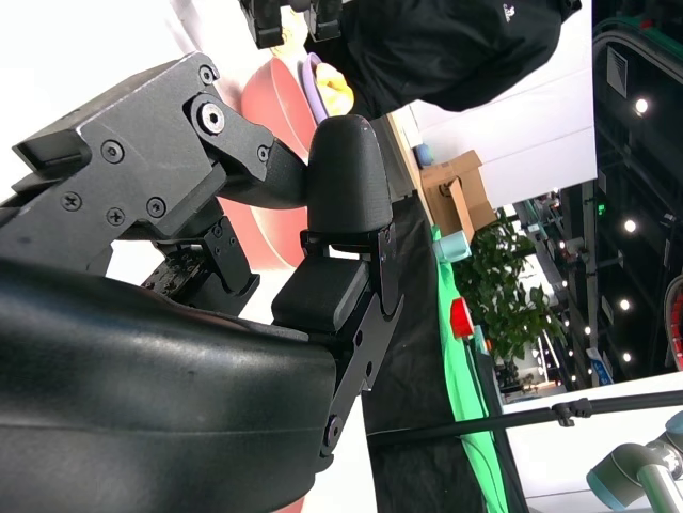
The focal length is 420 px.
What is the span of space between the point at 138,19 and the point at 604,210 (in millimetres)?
5058

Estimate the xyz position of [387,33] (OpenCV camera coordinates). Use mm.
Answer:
(126, -651, 1211)

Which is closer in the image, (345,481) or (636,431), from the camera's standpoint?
(345,481)

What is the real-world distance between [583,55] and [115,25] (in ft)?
7.300

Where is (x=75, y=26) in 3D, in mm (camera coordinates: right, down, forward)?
(-179, -155, 277)

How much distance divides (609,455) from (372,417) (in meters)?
0.870

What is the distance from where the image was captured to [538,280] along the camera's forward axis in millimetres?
4050

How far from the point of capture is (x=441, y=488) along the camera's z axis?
2.597 ft

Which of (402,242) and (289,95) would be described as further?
(402,242)

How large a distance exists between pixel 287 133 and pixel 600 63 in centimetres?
426.3

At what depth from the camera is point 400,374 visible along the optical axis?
0.904m

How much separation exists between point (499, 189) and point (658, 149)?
2009 mm

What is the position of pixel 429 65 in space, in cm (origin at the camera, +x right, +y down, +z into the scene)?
(25.4, -57.6, 125.0)

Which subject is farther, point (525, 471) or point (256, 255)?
point (525, 471)

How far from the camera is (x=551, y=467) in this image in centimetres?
162.7

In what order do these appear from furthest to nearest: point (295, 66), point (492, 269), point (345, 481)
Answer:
point (492, 269) → point (295, 66) → point (345, 481)

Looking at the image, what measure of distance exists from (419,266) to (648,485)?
788 mm

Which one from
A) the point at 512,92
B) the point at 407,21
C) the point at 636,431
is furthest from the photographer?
the point at 512,92

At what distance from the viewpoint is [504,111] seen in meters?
2.127

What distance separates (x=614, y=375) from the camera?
4.533m

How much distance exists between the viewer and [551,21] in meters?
1.249

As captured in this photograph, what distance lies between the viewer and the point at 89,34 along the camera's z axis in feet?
0.945

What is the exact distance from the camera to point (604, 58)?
141.05 inches
